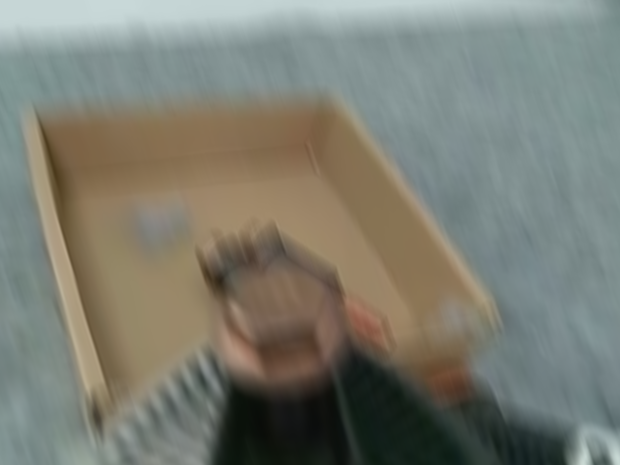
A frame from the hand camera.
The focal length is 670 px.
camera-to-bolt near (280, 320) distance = 9.5 cm
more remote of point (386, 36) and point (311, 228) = Point (386, 36)
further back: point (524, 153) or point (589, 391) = Point (524, 153)
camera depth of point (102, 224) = 30.0 cm
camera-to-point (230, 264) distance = 27.5 cm
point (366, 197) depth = 33.2 cm
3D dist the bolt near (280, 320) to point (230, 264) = 18.2 cm
